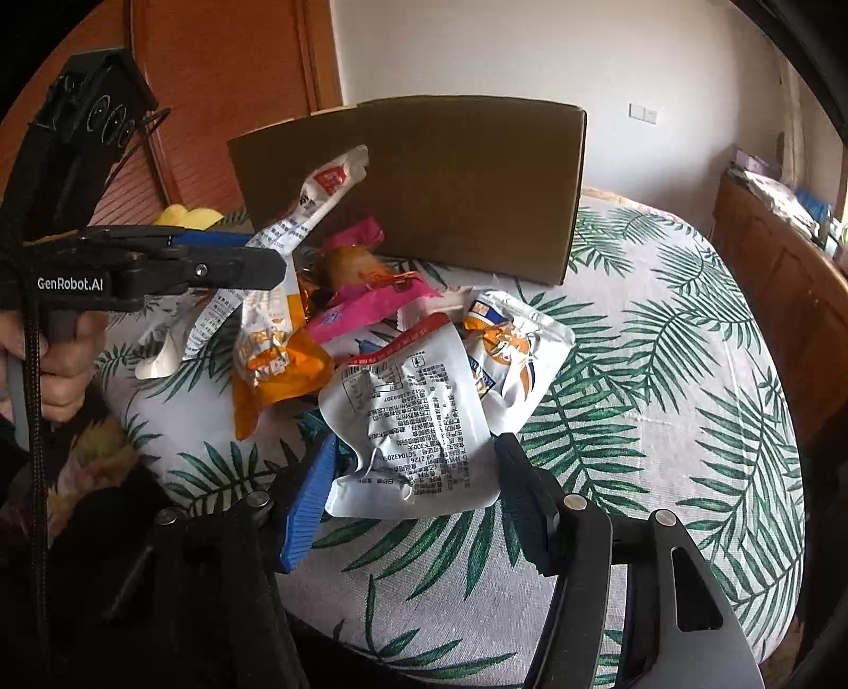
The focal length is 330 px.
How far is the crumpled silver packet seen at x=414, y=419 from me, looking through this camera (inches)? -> Its depth is about 4.3 in.
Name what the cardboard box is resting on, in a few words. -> The leaf-patterned tablecloth
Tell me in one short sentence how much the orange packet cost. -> The photo doesn't show what the orange packet cost, so I can't tell.
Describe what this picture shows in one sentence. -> Two black grippers, one held by a person's hand on the left, are handling packaged snacks in front of a cardboard box on a table covered with a leaf-patterned cloth.
